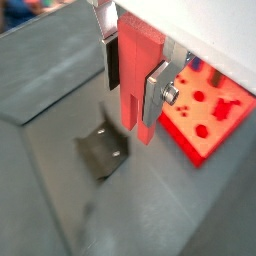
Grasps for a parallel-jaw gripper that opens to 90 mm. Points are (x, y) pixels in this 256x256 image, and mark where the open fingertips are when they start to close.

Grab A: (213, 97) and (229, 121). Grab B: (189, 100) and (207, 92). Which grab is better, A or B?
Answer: A

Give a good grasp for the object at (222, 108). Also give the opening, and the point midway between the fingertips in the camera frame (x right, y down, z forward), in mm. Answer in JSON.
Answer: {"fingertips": [[215, 98], [229, 120]], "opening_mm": 60, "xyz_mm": [254, -38, 406]}

